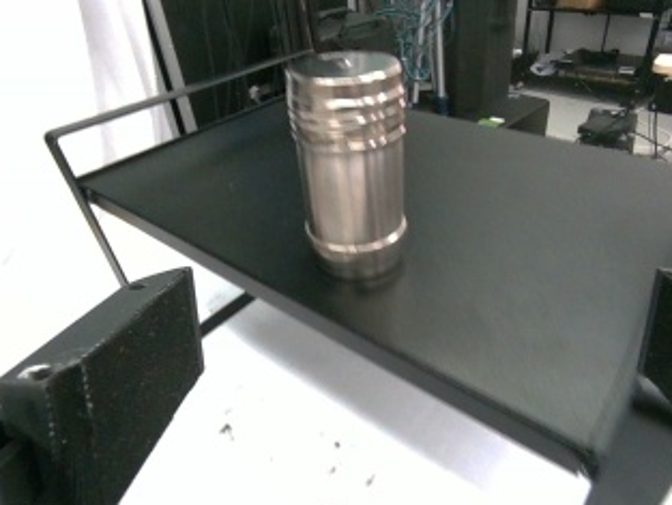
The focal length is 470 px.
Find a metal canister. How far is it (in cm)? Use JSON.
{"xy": [346, 162], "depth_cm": 16.2}
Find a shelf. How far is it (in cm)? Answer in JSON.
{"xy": [522, 215], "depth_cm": 22.4}
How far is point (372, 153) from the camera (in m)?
0.16
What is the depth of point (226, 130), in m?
0.34
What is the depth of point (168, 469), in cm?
28.7
